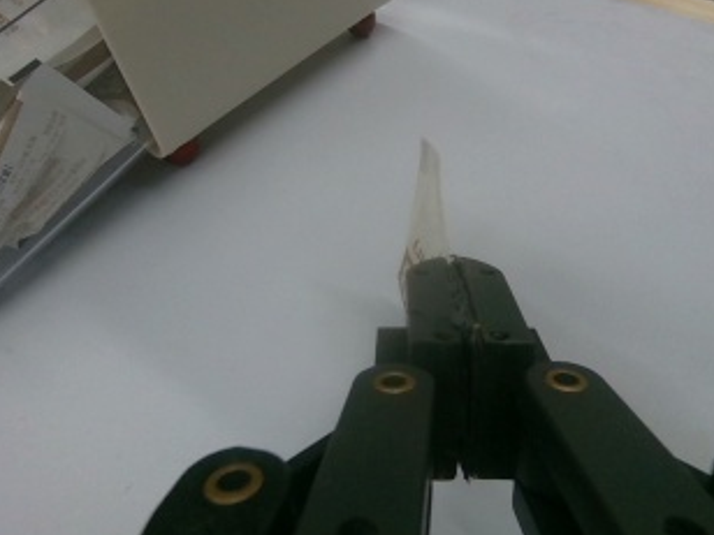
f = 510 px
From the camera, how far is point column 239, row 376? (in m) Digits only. 0.163
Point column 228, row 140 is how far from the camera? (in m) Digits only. 0.229
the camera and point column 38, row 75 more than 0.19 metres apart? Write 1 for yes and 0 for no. 0
